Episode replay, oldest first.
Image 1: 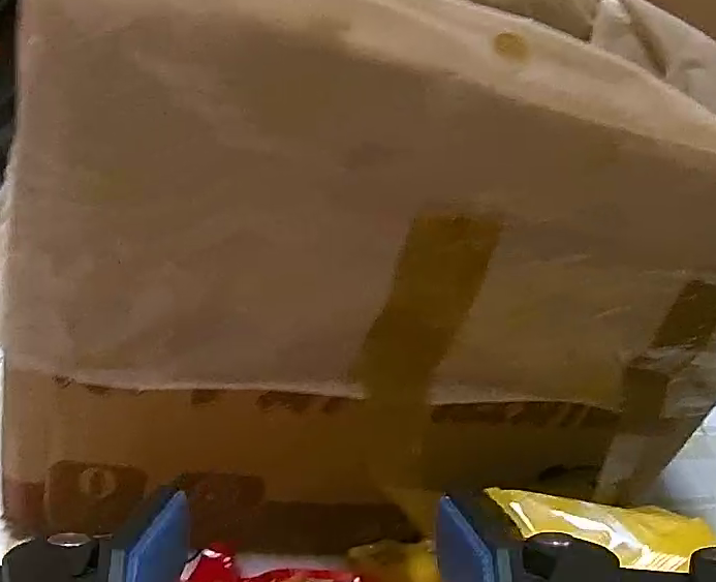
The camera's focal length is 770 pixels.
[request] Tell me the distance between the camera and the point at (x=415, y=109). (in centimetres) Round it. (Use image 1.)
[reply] about 18 cm
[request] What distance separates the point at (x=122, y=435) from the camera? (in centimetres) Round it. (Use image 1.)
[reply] about 23 cm
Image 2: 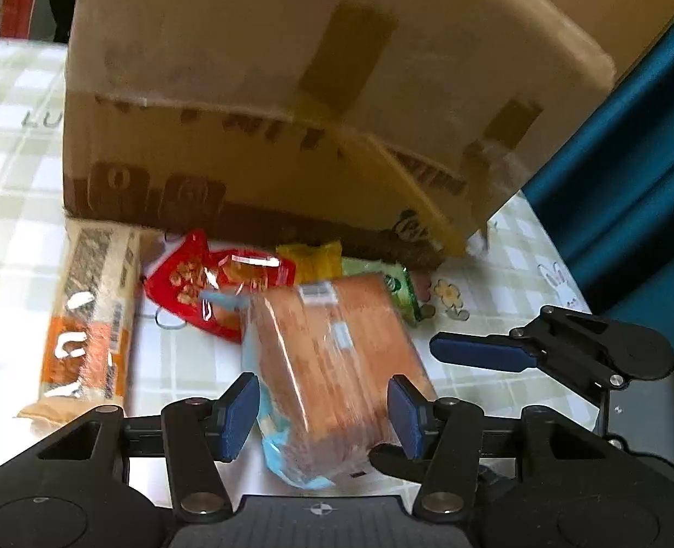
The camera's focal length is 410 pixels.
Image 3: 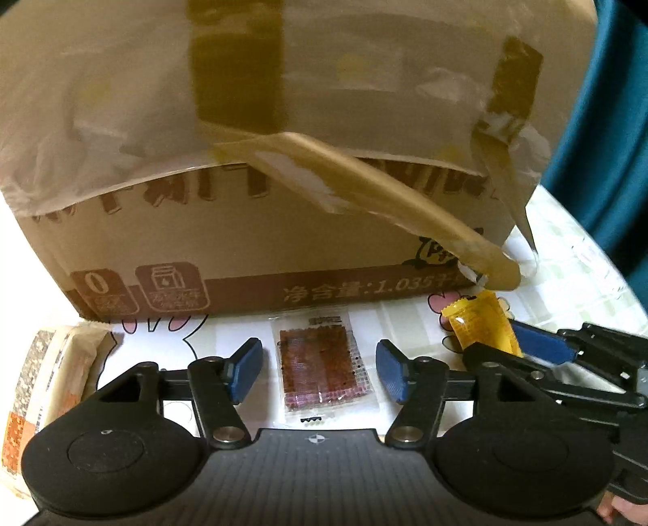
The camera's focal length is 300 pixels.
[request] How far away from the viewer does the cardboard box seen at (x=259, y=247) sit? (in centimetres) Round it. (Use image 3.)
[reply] about 14 cm
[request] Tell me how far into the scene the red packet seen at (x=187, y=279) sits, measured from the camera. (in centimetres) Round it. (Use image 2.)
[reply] about 20 cm
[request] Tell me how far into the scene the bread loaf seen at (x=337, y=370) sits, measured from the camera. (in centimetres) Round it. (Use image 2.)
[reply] about 14 cm
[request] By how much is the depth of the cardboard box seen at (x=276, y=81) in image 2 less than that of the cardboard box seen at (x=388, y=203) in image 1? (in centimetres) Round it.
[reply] 4 cm
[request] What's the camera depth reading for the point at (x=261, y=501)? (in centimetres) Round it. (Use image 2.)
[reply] about 6 cm
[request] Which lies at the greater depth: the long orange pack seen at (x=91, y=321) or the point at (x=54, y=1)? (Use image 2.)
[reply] the point at (x=54, y=1)
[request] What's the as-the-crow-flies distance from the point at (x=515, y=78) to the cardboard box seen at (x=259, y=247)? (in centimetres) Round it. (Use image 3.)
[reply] about 13 cm
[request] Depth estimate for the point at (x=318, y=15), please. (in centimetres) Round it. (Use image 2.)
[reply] about 13 cm
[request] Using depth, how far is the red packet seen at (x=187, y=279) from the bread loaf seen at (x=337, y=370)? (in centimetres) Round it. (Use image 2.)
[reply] about 10 cm
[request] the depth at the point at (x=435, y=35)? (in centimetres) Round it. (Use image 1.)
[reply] about 17 cm
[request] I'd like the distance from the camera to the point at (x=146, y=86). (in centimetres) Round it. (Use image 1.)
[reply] about 17 cm
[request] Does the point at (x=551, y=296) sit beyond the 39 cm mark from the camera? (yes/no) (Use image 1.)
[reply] no
